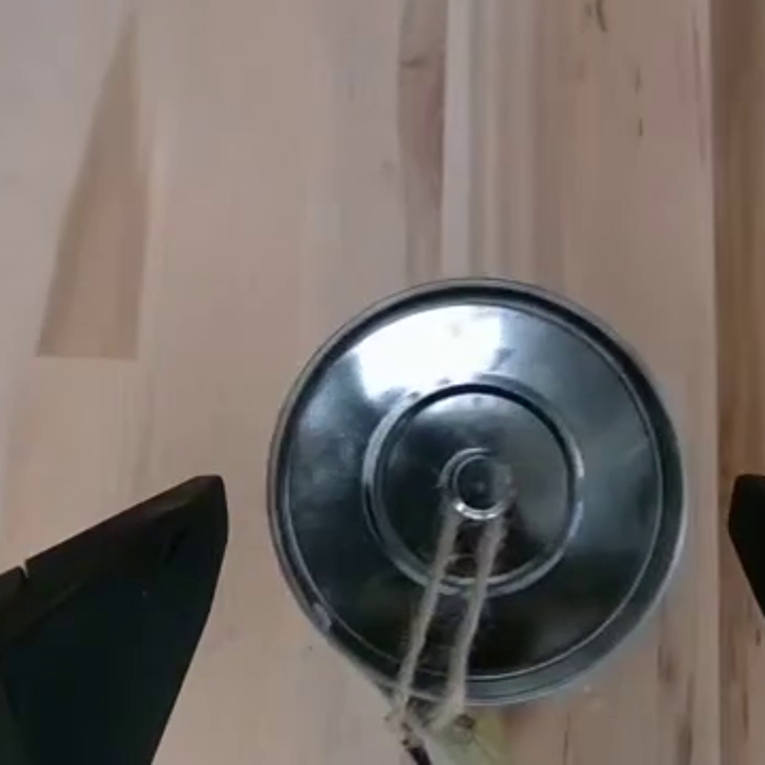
the silver tin @ (472, 487) distance (gripper tips):
1.8 cm
